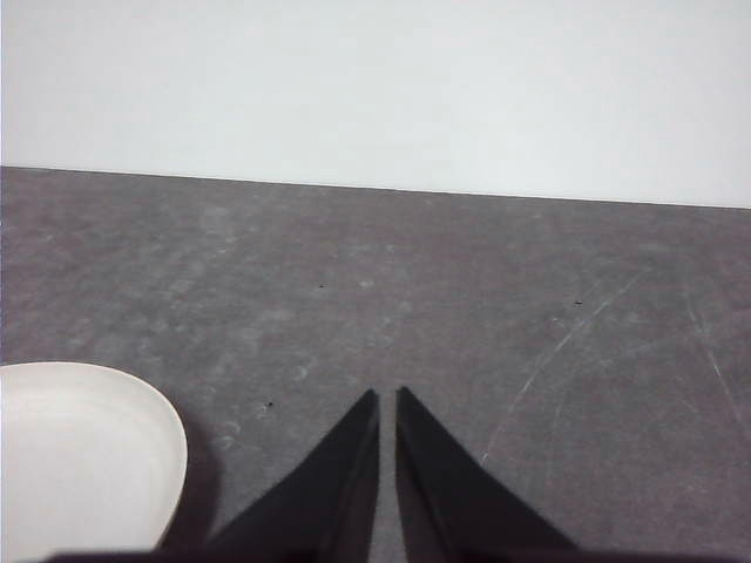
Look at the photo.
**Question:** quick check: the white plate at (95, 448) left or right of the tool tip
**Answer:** left

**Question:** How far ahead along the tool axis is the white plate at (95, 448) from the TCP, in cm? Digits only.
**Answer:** 13.4

